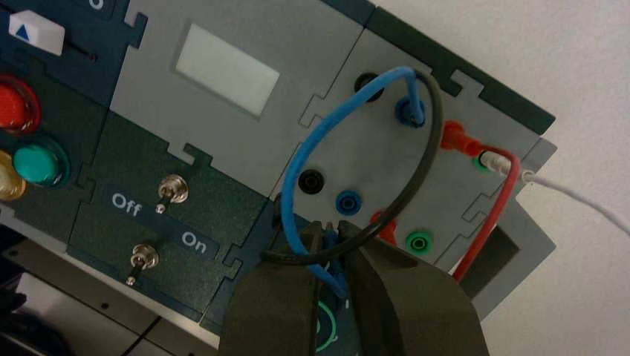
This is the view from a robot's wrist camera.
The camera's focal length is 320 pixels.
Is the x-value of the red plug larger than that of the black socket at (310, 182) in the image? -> yes
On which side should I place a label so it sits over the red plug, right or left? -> right
